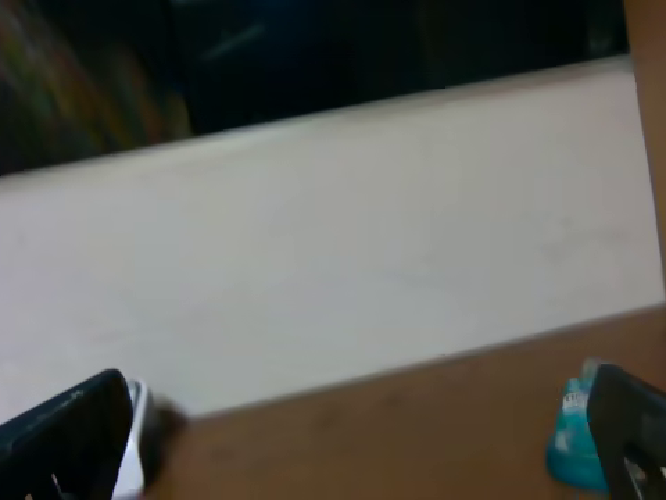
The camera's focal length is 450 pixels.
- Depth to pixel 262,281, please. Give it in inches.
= 23.9
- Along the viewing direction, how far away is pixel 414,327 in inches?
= 24.9
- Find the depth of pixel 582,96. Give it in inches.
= 23.9
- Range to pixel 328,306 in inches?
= 24.3
